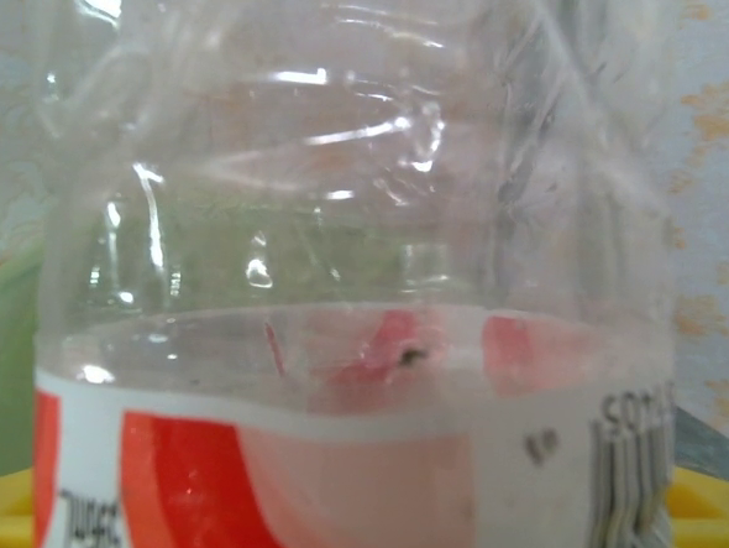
the spot at pixel (659, 8) distance from viewpoint (centimeters): 39.3
the spot at pixel (15, 483) distance from viewpoint (centimeters): 6.8
the spot at pixel (676, 21) distance from viewpoint (centimeters): 39.1
